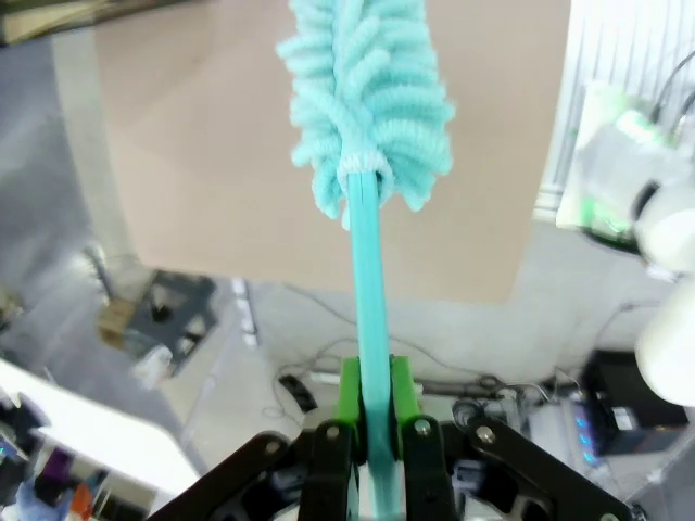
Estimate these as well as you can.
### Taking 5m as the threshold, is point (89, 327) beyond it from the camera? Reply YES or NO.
NO.

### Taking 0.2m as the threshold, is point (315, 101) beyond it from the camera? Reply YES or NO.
NO.

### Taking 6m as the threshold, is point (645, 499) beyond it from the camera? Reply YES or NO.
NO.

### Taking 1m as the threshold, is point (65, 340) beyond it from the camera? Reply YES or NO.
YES.

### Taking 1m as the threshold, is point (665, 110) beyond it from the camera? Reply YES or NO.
NO.

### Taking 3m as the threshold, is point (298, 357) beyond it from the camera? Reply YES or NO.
NO.

